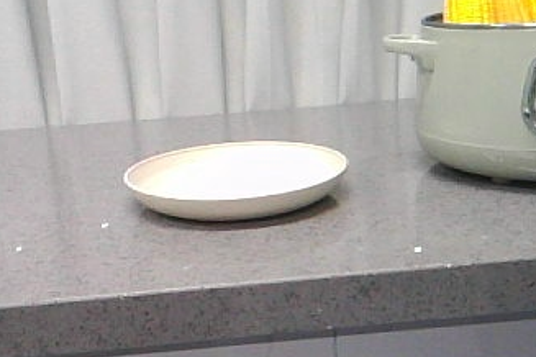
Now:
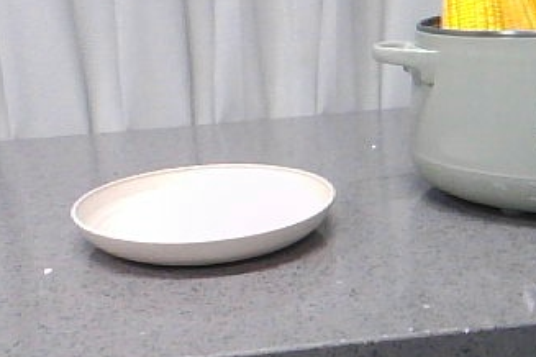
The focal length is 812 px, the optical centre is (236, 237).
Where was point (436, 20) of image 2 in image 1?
[439, 16]
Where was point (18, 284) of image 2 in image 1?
[82, 234]
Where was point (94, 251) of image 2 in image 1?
[143, 210]
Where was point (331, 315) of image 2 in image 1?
[340, 255]
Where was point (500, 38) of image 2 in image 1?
[490, 30]
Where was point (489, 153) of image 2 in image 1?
[479, 128]
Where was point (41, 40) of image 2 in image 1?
[91, 36]
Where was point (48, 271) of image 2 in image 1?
[105, 225]
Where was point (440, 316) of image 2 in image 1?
[428, 256]
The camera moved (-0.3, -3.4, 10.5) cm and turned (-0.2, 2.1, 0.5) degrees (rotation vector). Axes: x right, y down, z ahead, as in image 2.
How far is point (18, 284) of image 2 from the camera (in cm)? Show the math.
In image 1: (82, 234)
Lens distortion: small
Without the rotation = (82, 234) rotated by (0.2, -2.1, -0.5) degrees = (51, 233)
Shift in y = 233 − 284 = -51 px
Pixels from centre = 233 − 237 = -4 px
Depth = (focal length × move down − pixels from centre × move ahead) / shift = (812 × (-3.4) − (-4) × 10.5) / (-51) = (-2760.8 − (-42)) / (-51) = -2718.8 / (-51) = 53.3 cm
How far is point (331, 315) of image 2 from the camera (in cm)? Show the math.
In image 1: (340, 255)
Lens distortion: small
Without the rotation = (340, 255) rotated by (0.2, -2.1, -0.5) degrees = (310, 251)
Shift in y = 251 − 315 = -64 px
Pixels from centre = 251 − 237 = 14 px
Depth = (focal length × move down − pixels from centre × move ahead) / shift = (812 × (-3.4) − 14 × 10.5) / (-64) = (-2760.8 − 147) / (-64) = -2907.8 / (-64) = 45.4 cm
